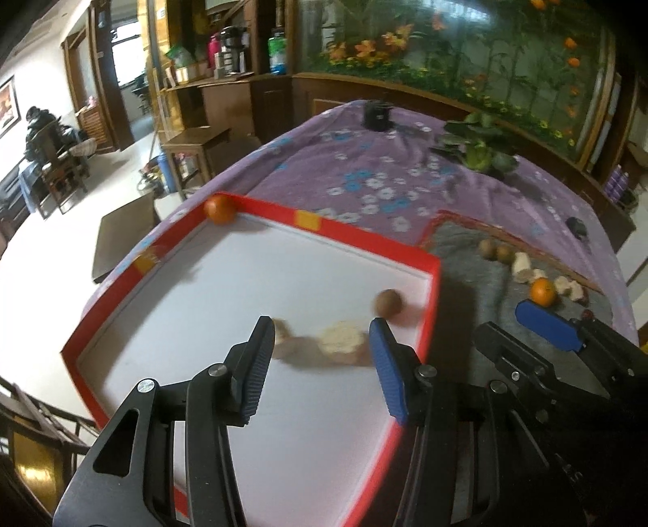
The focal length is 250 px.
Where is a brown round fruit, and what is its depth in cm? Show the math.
Pixel: (388, 304)
Endpoints: (382, 291), (394, 316)
Apparent size = sqrt((394 - 382)^2 + (316 - 291)^2) = 28 px
Actual size: about 2.1 cm
Depth = focal length * actual size / apparent size = 250 * 2.1 / 28 = 18.8 cm
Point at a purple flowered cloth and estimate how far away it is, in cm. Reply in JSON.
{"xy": [383, 183], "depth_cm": 34.1}
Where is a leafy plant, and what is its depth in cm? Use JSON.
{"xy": [482, 147], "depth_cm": 35.2}
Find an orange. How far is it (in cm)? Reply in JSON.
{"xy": [219, 207], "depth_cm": 25.5}
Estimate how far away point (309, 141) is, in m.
0.42
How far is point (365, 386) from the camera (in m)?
0.16
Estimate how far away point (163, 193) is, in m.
1.58
